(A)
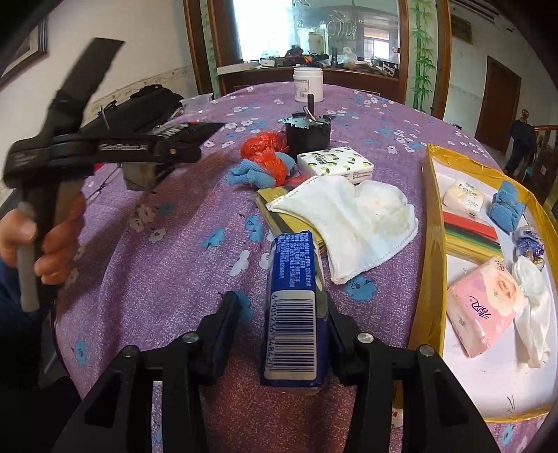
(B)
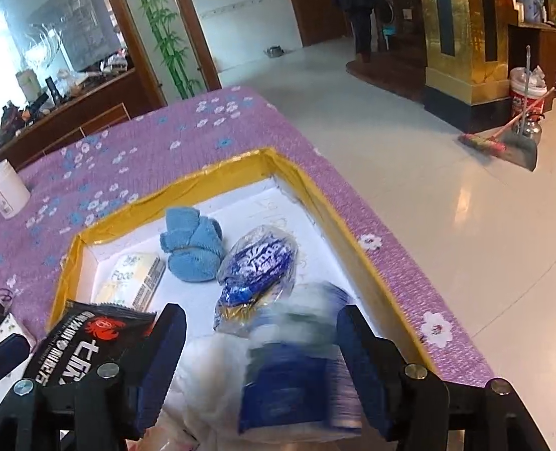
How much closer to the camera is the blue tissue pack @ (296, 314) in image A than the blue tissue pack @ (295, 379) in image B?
4 centimetres
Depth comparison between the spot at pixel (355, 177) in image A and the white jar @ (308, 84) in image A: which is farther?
the white jar @ (308, 84) in image A
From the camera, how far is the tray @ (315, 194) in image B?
21 centimetres
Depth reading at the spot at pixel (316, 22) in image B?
411 centimetres
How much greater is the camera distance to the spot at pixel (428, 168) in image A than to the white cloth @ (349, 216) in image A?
3 centimetres
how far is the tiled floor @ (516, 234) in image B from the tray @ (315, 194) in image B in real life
133 centimetres
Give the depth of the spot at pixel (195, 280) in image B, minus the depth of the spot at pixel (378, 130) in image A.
-12 centimetres
